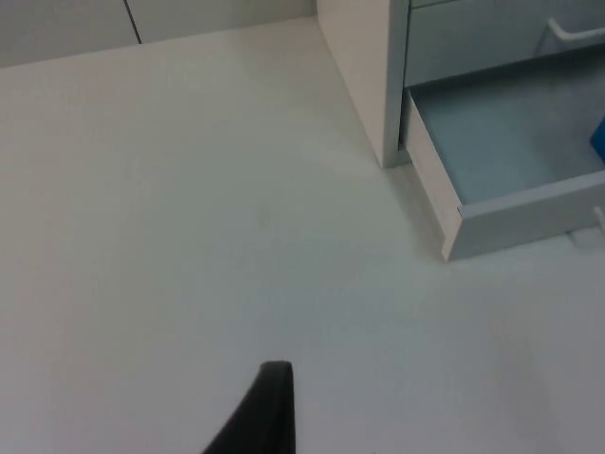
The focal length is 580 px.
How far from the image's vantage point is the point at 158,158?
0.620m

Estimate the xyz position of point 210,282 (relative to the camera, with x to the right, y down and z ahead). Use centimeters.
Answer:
(-8.2, 5.0, 52.0)

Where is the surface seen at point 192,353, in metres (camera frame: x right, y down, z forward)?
(-0.090, 0.104, 0.480)

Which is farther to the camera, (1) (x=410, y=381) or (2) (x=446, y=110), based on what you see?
(2) (x=446, y=110)

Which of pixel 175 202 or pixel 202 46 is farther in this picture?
pixel 202 46

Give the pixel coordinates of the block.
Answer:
(601, 136)

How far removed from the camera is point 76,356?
0.486 meters

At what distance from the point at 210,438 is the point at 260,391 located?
1.196ft

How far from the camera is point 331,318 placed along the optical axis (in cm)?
49.1

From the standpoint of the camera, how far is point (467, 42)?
0.489 metres

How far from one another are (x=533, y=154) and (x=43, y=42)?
574 millimetres

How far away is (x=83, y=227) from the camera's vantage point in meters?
0.569

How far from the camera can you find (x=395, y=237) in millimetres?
537

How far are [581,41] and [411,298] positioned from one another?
0.264m

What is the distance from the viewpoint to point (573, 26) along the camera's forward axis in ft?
1.650

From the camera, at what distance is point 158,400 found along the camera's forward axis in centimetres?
45.7

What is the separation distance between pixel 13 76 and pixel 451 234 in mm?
561

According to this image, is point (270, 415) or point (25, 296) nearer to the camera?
point (270, 415)
